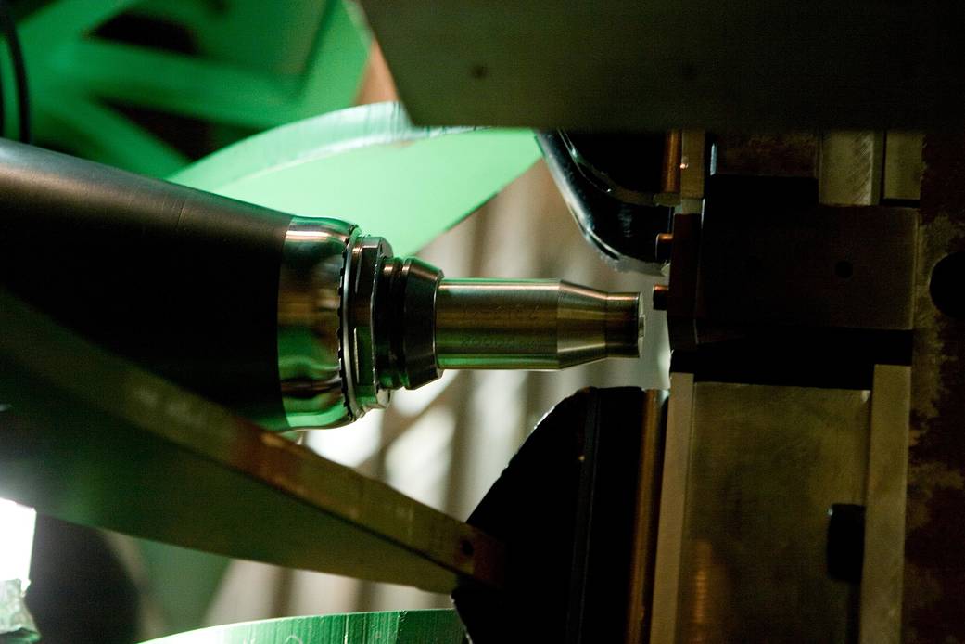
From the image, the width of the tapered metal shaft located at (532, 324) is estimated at 4.1 cm.
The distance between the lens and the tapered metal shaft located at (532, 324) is 74.0 cm.
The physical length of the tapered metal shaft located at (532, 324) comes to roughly 9.8 cm.
